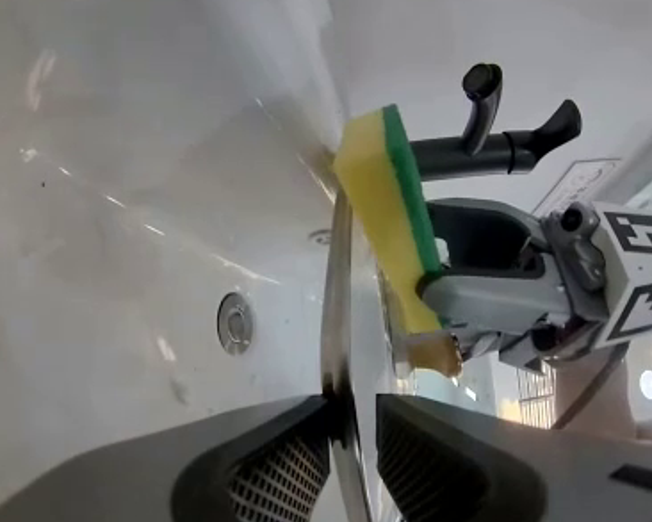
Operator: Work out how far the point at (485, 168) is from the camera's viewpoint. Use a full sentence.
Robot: The range from the camera to the point at (485, 168) is 21.6 centimeters.
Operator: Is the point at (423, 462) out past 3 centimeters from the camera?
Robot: Yes.
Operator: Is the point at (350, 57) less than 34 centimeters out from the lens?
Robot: Yes.
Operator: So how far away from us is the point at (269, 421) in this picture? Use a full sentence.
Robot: The distance between the lens and the point at (269, 421) is 7.8 centimeters.
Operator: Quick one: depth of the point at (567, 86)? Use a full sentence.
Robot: The range from the camera to the point at (567, 86) is 21.2 centimeters.
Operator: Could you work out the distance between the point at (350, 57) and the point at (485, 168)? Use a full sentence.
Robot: The distance of the point at (350, 57) from the point at (485, 168) is about 16.1 centimeters.
